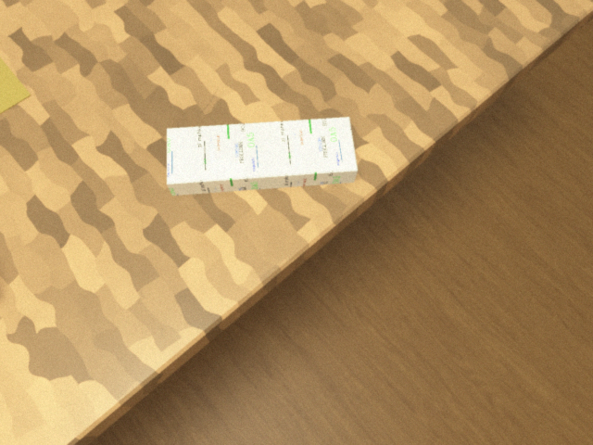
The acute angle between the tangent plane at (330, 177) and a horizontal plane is 90 deg.
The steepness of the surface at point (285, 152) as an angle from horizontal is 0 deg.
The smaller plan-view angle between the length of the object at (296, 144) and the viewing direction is 80 deg.
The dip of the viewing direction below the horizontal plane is 69 deg.
